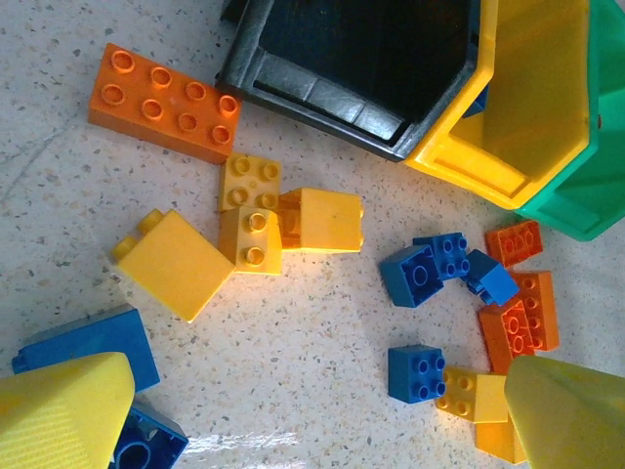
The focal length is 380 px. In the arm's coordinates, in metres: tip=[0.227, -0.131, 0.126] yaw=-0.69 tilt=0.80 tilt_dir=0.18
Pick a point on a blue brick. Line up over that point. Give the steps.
Blue brick: pixel (417, 373)
Spot straight below the gripper: (190, 323)
Error right in the picture ≈ 0.138 m
Error up in the picture ≈ -0.037 m
Picture right, in the arm's axes = (cos(yaw), sin(yaw)) = (cos(-0.69), sin(-0.69)) = (0.771, -0.637)
Picture up, in the arm's axes = (-sin(yaw), cos(yaw)) = (0.637, 0.771)
Move = error right × picture right + error up × picture up = 0.138 × (0.771, -0.637) + (-0.037) × (0.637, 0.771) = (0.083, -0.116) m
Goal = tip + move = (0.227, -0.131) + (0.083, -0.116) = (0.310, -0.247) m
Length of the move = √(0.083² + (-0.116)²) = 0.143 m
Lined up already (within 0.02 m)? 0.143 ≥ 0.02, so no
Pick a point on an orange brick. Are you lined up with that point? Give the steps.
Orange brick: pixel (167, 103)
Spot straight below the gripper: (190, 323)
Error right in the picture ≈ -0.019 m
Error up in the picture ≈ 0.102 m
Picture right, in the arm's axes = (cos(yaw), sin(yaw)) = (cos(-0.69), sin(-0.69)) = (0.771, -0.637)
Picture up, in the arm's axes = (-sin(yaw), cos(yaw)) = (0.637, 0.771)
Move = error right × picture right + error up × picture up = -0.019 × (0.771, -0.637) + 0.102 × (0.637, 0.771) = (0.050, 0.091) m
Goal = tip + move = (0.227, -0.131) + (0.050, 0.091) = (0.277, -0.040) m
Length of the move = √(0.050² + 0.091²) = 0.104 m
Lined up (within 0.02 m)? 0.104 ≥ 0.02, so no
